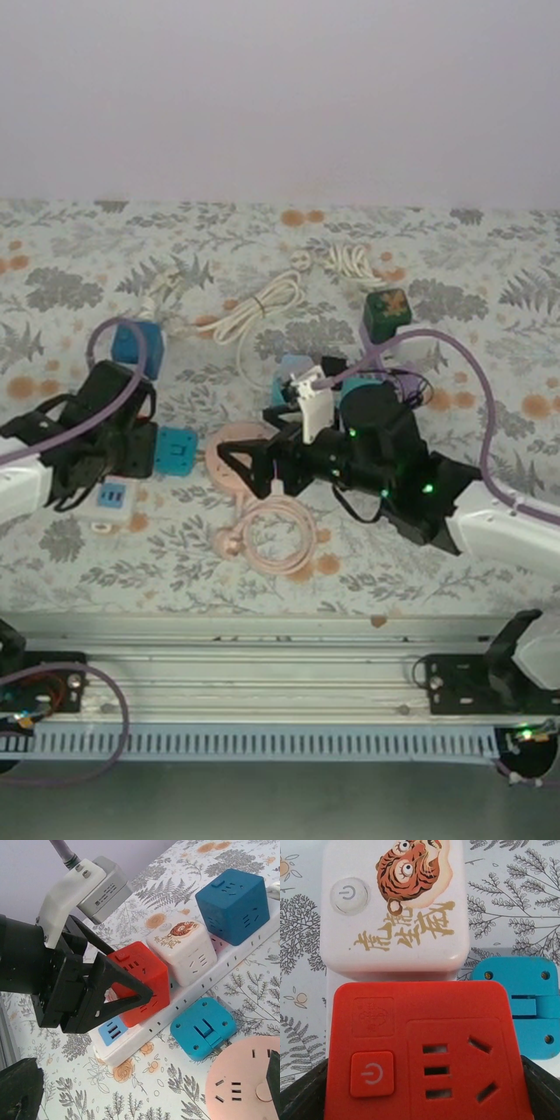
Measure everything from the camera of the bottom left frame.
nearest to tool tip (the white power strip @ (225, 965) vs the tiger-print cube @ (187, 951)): The tiger-print cube.
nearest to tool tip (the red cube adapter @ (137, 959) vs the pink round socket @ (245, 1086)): The pink round socket.
